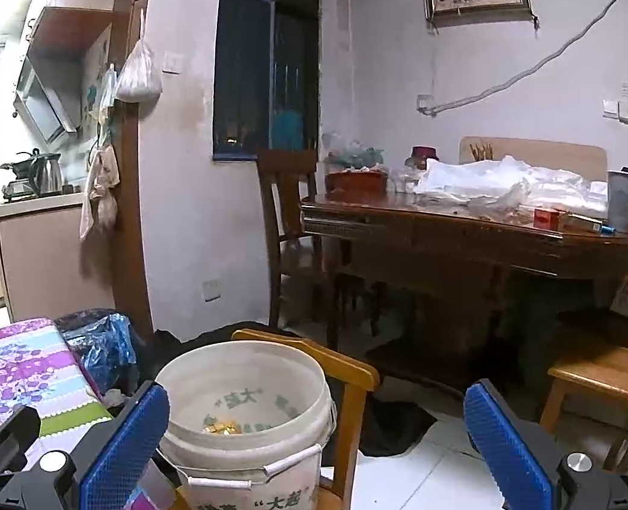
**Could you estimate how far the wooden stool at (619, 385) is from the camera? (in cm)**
54.5 cm

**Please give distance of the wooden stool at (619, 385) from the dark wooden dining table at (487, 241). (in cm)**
44.2 cm

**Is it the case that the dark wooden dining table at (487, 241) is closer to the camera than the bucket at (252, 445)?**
No

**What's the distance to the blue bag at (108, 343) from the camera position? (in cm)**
113.8 cm

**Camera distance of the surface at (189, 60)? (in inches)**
54.4 in

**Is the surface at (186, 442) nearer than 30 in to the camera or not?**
Yes

